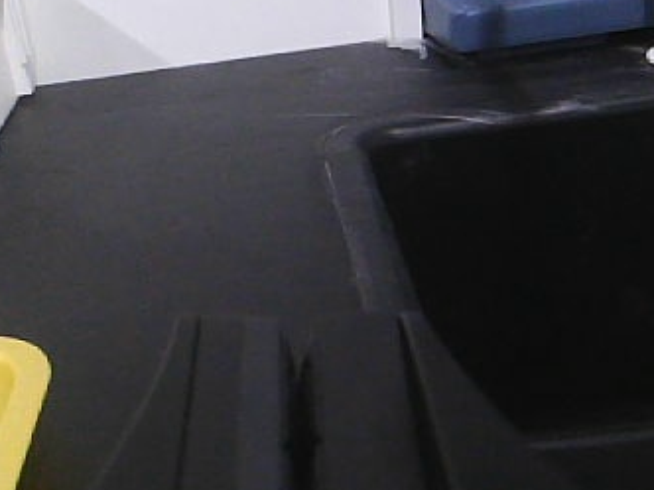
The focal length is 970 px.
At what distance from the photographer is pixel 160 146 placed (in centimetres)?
68.0

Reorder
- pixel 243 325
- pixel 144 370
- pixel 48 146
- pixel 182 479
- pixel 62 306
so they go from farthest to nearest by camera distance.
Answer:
pixel 48 146
pixel 62 306
pixel 144 370
pixel 243 325
pixel 182 479

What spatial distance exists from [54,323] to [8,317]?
2.9cm

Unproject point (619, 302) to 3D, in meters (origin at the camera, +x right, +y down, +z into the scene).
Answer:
(0.212, 0.040, 0.728)

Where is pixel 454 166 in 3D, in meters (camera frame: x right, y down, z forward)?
(0.087, -0.054, 0.668)

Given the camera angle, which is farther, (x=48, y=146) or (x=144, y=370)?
(x=48, y=146)

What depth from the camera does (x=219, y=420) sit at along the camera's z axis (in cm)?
9.8

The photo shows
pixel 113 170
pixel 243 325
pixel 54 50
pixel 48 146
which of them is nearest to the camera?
pixel 243 325

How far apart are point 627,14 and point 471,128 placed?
0.18 metres

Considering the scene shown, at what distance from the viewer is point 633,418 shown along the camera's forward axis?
0.75 m

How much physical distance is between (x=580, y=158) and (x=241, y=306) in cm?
29.9

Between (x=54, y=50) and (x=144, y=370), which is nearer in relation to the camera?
(x=144, y=370)

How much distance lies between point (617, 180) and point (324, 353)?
0.61 metres

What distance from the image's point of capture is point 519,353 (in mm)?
737

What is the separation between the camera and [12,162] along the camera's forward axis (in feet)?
2.25

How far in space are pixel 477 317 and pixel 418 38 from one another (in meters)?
0.25

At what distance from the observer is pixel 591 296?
0.72 m

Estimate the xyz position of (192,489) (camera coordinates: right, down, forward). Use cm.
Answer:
(-1.2, 2.1, 8.8)

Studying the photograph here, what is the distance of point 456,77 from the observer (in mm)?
735

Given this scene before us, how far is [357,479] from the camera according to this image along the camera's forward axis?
0.301 ft

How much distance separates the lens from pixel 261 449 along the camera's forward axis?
0.09m

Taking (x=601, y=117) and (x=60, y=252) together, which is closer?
(x=60, y=252)

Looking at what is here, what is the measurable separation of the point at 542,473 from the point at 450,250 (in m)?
0.61
